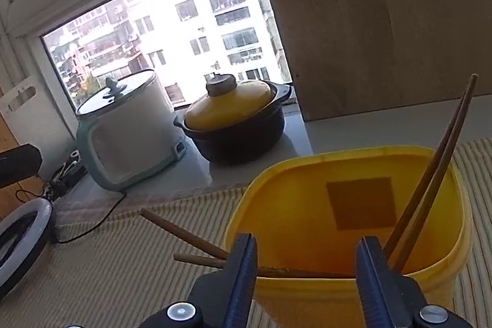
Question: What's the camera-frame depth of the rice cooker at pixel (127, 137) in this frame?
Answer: 0.558 m

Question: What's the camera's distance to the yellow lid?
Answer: 0.543 m

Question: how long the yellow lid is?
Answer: 0.139 m

